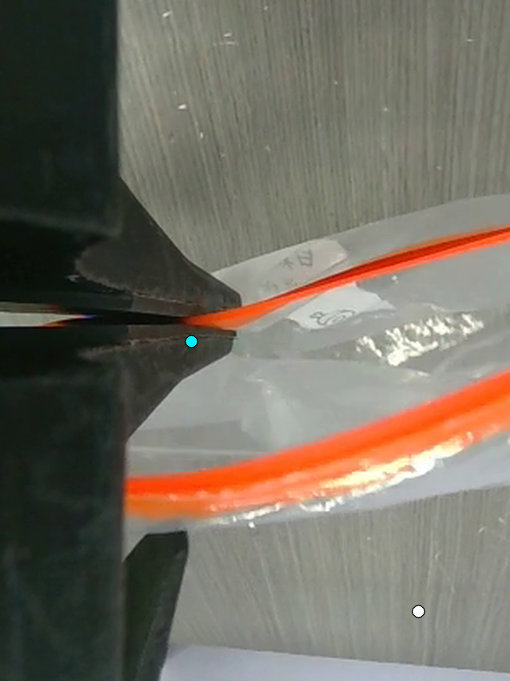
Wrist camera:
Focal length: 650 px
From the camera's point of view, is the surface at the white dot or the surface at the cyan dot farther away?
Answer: surface at the white dot
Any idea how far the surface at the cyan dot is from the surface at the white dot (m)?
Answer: 0.515
